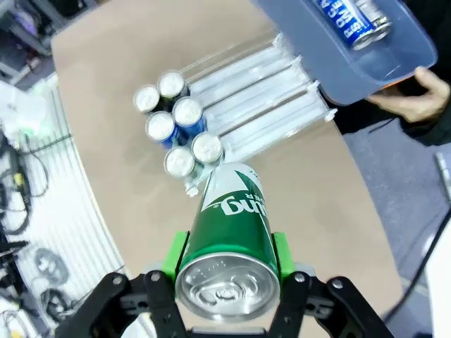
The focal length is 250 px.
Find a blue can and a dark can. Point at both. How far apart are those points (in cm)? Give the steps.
Blue can: at (188, 112), depth: about 42.3 cm
Dark can: at (173, 87), depth: about 44.6 cm
Difference in the image plane: about 6.5 cm
Depth difference = 44.6 - 42.3 = 2.3 cm
Straight-line distance = sqrt(difference in the image plane^2 + depth difference^2) = sqrt(6.5^2 + 2.3^2) = 6.9 cm
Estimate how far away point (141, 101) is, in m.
0.45
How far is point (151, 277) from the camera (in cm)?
10.1
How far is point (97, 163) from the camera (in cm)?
56.7
